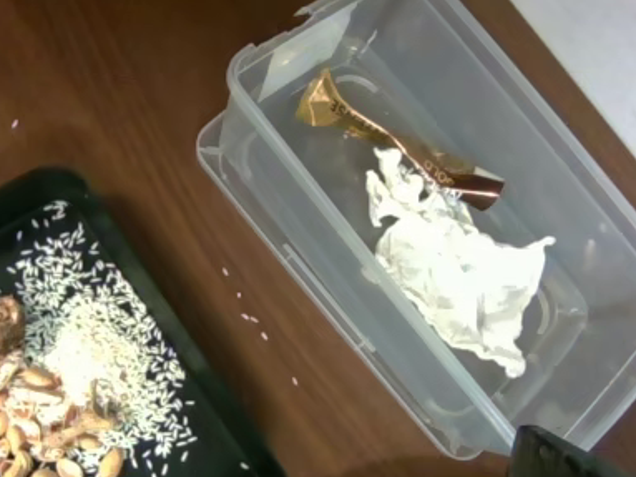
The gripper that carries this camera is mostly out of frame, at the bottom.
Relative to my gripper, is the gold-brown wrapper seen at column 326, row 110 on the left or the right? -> right
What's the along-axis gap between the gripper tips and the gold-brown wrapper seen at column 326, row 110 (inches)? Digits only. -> 14.4
